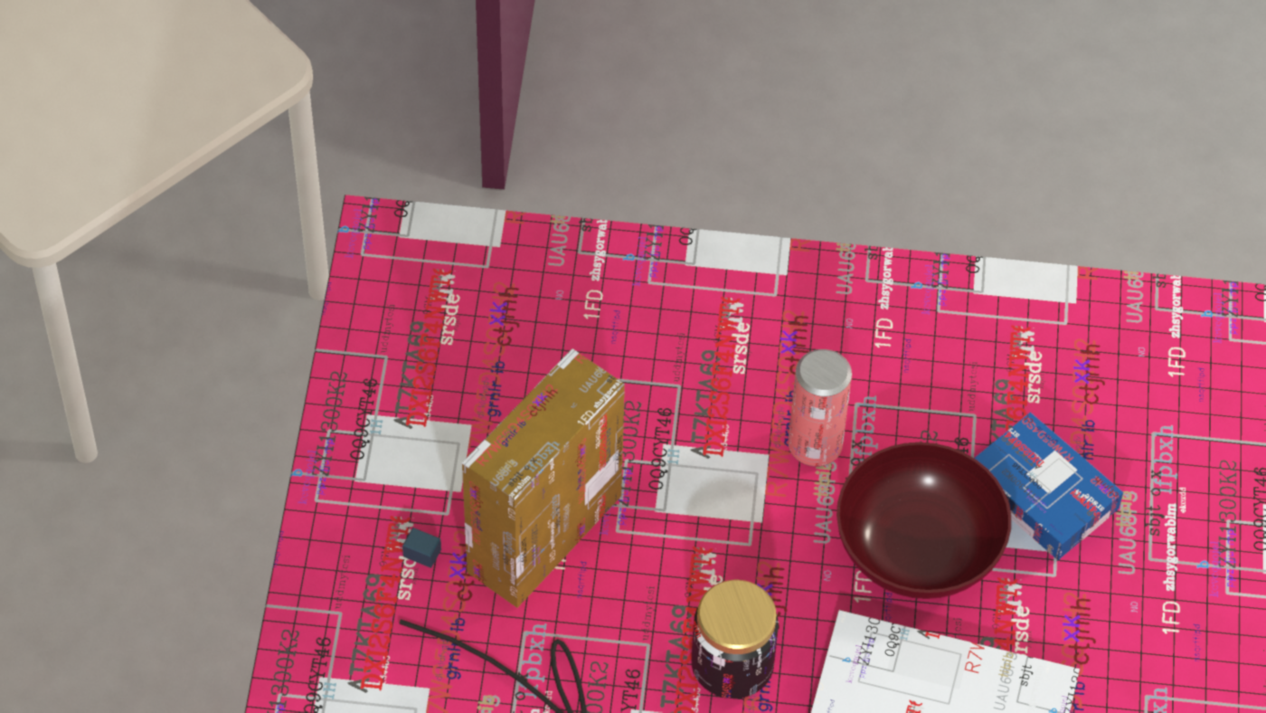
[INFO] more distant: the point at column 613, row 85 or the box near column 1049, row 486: point at column 613, row 85
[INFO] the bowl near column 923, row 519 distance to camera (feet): 10.6
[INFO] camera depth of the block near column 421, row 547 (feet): 10.4
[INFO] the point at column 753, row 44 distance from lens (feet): 15.2
